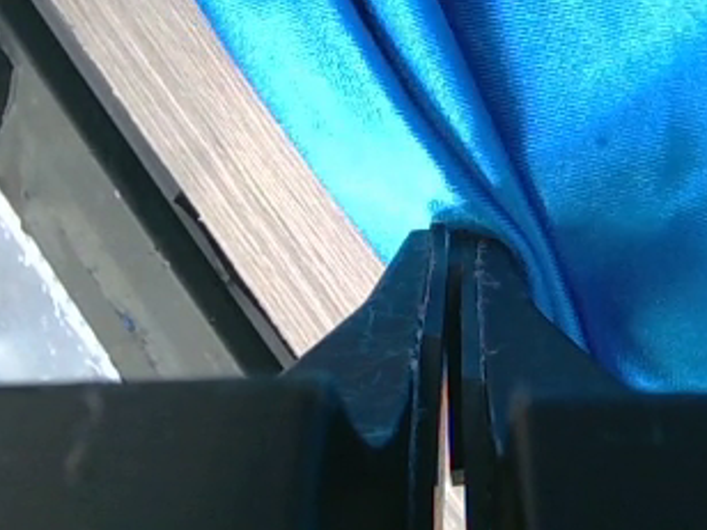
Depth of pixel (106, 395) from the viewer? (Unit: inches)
1.4 inches.
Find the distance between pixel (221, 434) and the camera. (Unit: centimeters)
3.5 centimeters.
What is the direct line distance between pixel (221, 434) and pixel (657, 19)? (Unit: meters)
0.099 meters.
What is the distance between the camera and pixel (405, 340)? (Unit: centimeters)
9.7 centimeters.
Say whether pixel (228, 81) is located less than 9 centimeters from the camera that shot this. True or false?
False.
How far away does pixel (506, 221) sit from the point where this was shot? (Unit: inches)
5.5 inches.
